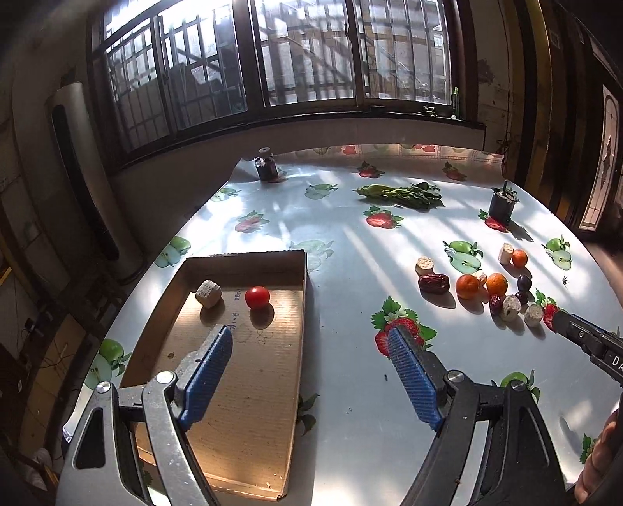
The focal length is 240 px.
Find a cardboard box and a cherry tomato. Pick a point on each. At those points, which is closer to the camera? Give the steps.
Cardboard box: pixel (241, 443), depth ≈ 17.5 cm
Cherry tomato: pixel (256, 297), depth ≈ 29.3 cm
Compare the depths: 17.5 < 29.3
Closer: cardboard box
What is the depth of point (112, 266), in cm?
145.4
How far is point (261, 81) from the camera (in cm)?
112.2
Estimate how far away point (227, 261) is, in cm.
35.2
